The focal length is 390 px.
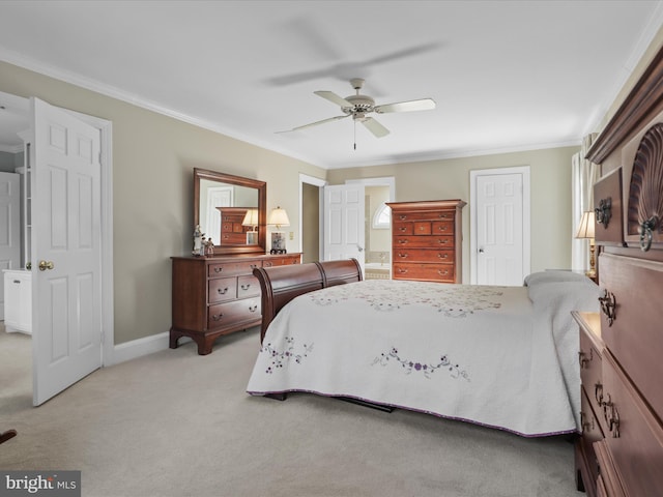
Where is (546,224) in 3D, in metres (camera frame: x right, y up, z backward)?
(3.07, 0.35, -5.57)

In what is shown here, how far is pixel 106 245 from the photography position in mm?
3488

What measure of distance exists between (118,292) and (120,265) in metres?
0.25

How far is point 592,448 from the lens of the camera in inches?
54.6

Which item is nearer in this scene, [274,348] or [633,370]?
[633,370]

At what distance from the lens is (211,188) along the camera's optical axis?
453 centimetres

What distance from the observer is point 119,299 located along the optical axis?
12.0ft

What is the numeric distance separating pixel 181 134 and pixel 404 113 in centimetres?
243

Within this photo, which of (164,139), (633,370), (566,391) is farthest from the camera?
(164,139)

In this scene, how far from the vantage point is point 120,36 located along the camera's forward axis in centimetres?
267

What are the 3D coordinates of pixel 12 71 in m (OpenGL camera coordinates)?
(-2.35, 1.30, -2.88)

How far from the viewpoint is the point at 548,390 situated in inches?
79.3

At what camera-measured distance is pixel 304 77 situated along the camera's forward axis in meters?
3.29

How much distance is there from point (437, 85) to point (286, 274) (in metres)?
2.16

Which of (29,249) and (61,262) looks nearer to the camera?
(61,262)

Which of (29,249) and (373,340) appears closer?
(373,340)

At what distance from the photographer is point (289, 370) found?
271 cm

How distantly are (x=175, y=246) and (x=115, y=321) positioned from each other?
966 millimetres

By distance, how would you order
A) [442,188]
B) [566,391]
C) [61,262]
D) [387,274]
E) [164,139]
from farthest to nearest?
[387,274]
[442,188]
[164,139]
[61,262]
[566,391]

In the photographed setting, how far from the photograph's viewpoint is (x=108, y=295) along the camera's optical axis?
11.5ft

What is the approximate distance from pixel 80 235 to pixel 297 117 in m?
2.45

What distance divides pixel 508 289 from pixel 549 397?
1.38 meters

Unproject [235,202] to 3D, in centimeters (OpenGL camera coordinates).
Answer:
(-120, 58, -489)
